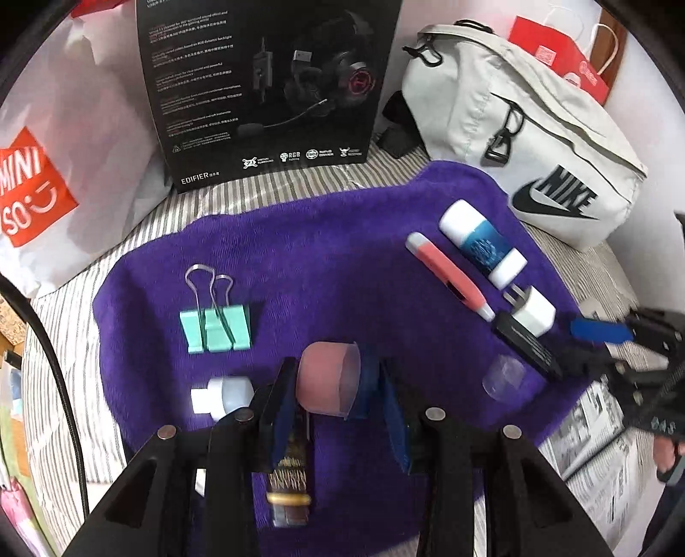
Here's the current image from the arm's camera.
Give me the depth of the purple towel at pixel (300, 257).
approx. 18.5 centimetres
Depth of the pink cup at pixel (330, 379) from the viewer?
approx. 10.3 centimetres
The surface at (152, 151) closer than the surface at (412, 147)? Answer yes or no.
yes
